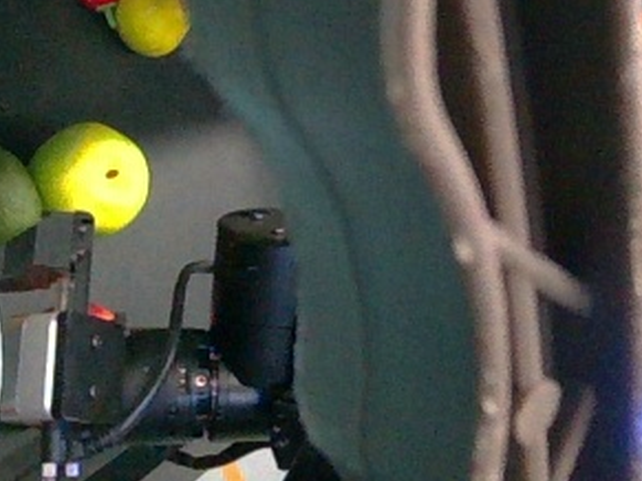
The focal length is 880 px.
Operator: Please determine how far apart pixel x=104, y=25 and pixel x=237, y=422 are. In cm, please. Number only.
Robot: 40.9
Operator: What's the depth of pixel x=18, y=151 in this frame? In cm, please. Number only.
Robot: 61.0
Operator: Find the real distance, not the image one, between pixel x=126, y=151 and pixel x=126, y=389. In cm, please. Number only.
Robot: 26.3
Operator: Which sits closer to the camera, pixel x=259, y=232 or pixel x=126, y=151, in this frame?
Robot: pixel x=259, y=232
